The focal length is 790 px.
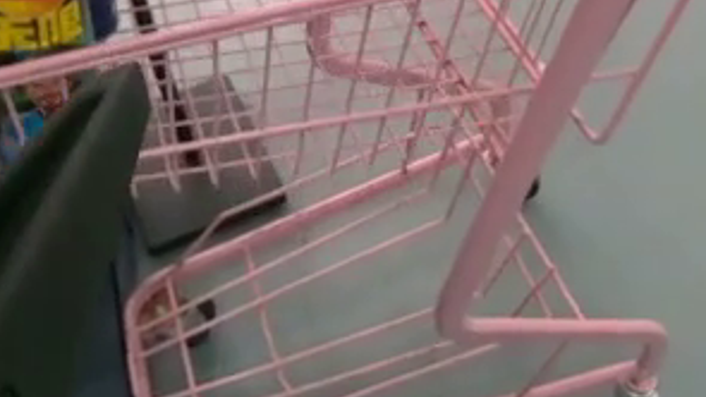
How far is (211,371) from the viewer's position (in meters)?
1.02

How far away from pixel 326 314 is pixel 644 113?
2.094ft

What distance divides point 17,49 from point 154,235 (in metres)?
0.79

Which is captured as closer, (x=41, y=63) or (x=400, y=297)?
(x=41, y=63)

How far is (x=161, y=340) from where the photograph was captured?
101.1cm

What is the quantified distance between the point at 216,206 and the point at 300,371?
29.4 centimetres

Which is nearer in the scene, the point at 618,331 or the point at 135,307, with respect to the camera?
the point at 618,331

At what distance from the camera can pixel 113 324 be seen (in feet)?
3.25

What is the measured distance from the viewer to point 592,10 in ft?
1.38

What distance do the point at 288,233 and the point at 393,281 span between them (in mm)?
167

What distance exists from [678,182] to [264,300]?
2.169 ft

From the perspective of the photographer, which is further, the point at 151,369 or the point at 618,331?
the point at 151,369

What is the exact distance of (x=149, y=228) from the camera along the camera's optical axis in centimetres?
116.5

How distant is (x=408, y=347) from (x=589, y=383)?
0.24 metres

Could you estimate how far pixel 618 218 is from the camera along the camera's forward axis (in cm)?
117.6

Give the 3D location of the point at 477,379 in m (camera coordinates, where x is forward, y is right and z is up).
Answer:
(1.024, 0.159, -0.230)

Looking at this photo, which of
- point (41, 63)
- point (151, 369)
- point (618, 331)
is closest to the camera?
point (41, 63)

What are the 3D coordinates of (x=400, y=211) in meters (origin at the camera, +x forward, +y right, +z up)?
(1.172, 0.071, -0.019)

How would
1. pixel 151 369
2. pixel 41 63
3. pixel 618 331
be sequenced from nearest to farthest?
pixel 41 63
pixel 618 331
pixel 151 369

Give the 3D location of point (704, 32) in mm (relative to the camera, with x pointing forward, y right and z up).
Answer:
(1417, 658, 310)

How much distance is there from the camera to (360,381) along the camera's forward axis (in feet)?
3.36

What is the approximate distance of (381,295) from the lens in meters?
1.09

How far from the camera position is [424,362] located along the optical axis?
3.407ft
